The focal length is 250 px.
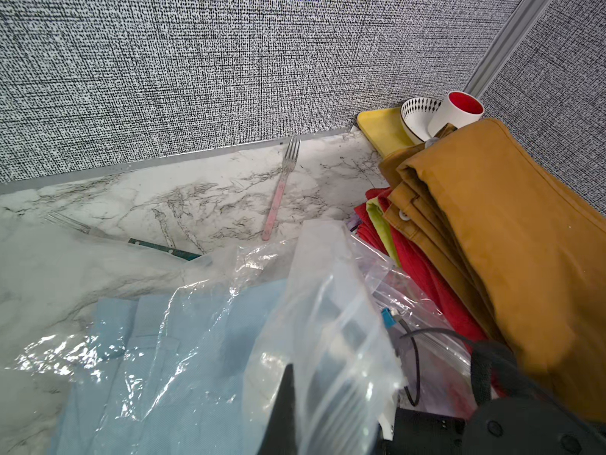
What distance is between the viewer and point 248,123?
49.2cm

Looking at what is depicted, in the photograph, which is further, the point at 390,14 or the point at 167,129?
the point at 390,14

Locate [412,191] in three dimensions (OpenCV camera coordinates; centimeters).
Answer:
(10.8, -3.3, 25.6)

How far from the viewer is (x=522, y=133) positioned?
2.099 feet

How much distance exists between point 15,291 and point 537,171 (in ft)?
2.109

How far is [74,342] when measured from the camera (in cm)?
26.6

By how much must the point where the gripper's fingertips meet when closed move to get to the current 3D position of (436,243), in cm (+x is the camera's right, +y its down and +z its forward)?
(13.5, -3.7, 16.2)

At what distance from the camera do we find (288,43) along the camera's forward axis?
0.428 m

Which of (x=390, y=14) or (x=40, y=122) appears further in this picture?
(x=390, y=14)

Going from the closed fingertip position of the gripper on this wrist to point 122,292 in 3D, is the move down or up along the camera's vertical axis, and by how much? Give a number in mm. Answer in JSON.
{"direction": "down", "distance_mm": 23}

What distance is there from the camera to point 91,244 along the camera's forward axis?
0.325 m

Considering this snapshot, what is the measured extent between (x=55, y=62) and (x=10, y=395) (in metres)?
0.358

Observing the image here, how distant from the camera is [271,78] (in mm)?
454

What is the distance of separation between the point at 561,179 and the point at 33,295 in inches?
38.01

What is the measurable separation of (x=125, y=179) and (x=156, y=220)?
9.2 cm

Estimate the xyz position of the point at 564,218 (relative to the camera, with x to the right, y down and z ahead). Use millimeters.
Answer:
(306, -9, 310)

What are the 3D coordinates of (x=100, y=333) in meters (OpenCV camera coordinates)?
(-0.221, 0.109, 0.265)

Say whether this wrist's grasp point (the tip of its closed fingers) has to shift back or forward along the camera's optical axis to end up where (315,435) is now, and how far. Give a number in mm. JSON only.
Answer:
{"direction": "back", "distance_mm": 32}

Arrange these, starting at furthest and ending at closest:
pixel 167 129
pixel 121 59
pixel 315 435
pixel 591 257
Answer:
pixel 167 129, pixel 121 59, pixel 591 257, pixel 315 435

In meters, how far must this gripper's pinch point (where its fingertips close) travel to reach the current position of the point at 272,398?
0.061

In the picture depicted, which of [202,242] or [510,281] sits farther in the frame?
[202,242]

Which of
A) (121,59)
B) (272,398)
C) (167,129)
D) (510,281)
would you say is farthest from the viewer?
(167,129)

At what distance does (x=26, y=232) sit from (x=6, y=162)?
0.395 ft

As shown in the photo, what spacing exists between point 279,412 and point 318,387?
23mm

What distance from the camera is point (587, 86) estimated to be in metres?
0.533

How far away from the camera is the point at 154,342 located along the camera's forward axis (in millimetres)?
268

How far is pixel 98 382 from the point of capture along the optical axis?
24.4 centimetres
